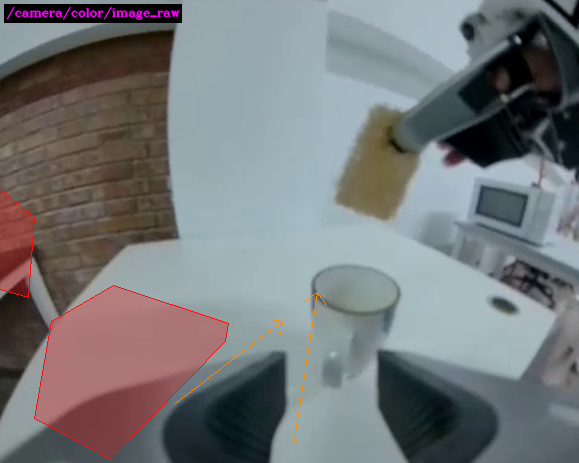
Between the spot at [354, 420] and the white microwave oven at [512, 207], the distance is 106.7 centimeters.
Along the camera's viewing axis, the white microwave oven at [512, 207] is 60.1 centimeters out.
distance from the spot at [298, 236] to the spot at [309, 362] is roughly 38.3 centimeters
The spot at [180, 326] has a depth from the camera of 24.4 centimeters.
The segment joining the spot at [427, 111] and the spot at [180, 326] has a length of 32.6 centimeters.
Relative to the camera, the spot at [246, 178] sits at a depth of 56.1 centimeters.
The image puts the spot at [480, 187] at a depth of 75.5 centimeters.
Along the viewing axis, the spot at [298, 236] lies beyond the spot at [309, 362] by 36.3 centimeters.
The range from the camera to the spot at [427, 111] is 9.7 centimeters.
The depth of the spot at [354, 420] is 12.8 centimeters.
